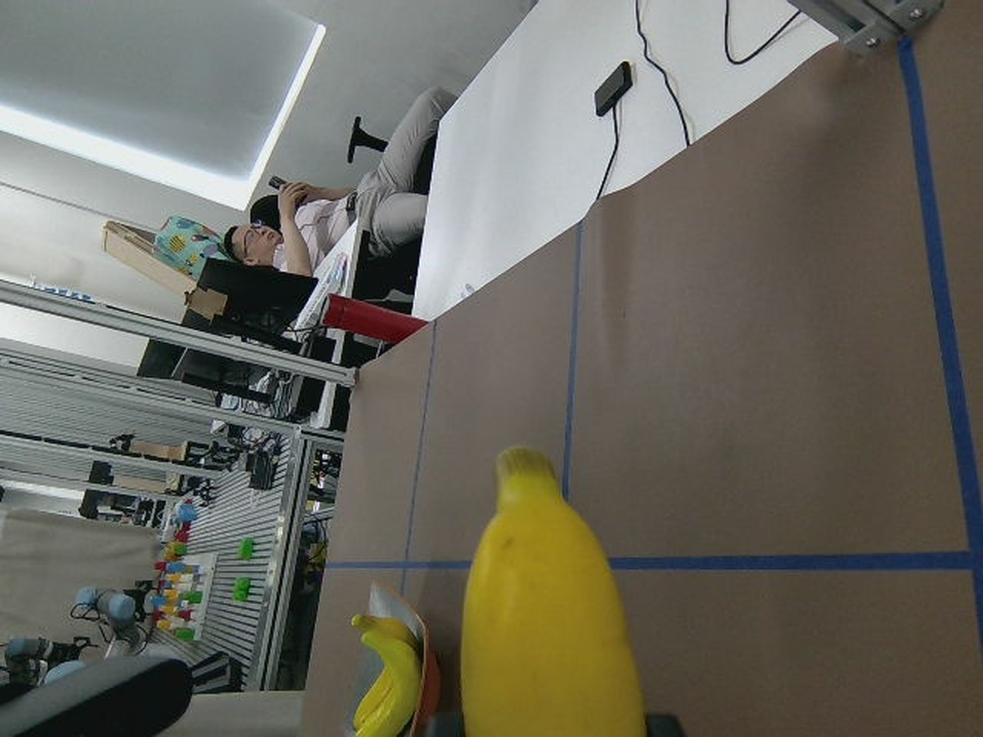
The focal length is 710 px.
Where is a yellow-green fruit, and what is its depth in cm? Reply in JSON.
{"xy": [547, 660], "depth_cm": 13.2}
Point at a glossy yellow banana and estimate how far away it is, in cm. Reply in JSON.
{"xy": [401, 659], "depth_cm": 82.8}
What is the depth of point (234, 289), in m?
2.142
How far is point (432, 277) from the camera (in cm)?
156.4
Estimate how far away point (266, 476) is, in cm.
213.7
